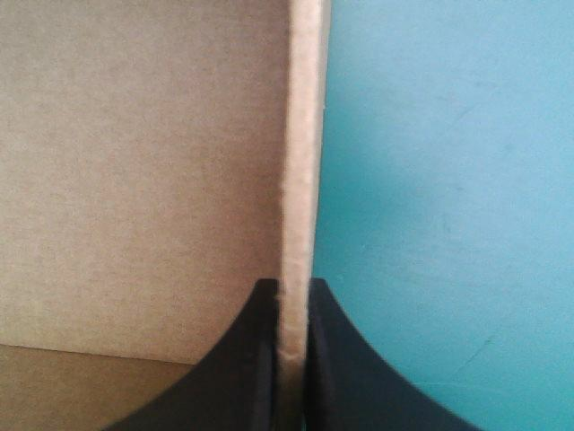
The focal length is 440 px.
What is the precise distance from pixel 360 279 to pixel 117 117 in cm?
12.0

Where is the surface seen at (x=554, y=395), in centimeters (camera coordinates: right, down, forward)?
(11.7, 8.7, 19.4)

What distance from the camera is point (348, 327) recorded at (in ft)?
0.303

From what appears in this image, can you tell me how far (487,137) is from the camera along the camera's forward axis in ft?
0.562

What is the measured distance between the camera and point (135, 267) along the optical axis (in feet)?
0.614

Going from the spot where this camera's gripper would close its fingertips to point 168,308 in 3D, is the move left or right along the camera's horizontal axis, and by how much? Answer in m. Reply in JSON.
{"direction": "left", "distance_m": 0.051}

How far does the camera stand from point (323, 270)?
0.624 ft

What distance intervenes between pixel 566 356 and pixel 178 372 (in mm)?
164

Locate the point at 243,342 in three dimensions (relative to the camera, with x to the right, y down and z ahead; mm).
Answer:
(-8, 28, 86)

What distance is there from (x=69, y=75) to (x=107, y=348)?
115 millimetres

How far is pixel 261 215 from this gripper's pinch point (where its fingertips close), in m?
0.061

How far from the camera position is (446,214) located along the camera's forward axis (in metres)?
0.180

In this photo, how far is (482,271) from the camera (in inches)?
7.25

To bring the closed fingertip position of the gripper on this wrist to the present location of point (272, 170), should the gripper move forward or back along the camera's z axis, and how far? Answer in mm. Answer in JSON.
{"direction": "forward", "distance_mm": 51}

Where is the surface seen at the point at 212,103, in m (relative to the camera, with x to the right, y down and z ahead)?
(-0.029, -0.035, 0.172)

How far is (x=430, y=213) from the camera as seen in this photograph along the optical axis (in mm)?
181

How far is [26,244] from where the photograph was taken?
0.619 ft

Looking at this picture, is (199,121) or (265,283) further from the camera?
(199,121)

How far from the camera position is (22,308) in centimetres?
19.3

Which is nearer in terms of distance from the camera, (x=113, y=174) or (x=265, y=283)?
(x=265, y=283)

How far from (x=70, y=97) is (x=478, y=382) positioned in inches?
8.22

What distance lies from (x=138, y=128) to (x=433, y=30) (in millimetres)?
118

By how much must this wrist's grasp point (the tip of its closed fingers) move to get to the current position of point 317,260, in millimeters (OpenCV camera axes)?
(12, -4, 67)

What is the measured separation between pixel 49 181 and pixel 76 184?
1.1 centimetres
